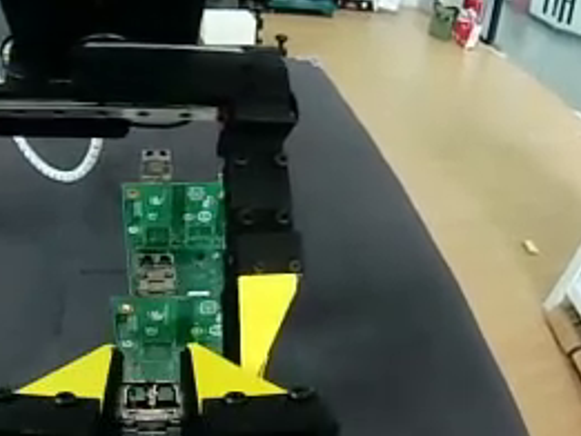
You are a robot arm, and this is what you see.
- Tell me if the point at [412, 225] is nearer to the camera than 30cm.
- No
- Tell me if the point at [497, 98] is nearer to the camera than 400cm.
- Yes
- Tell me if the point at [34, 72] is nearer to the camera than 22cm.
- Yes
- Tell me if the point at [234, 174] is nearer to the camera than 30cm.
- Yes
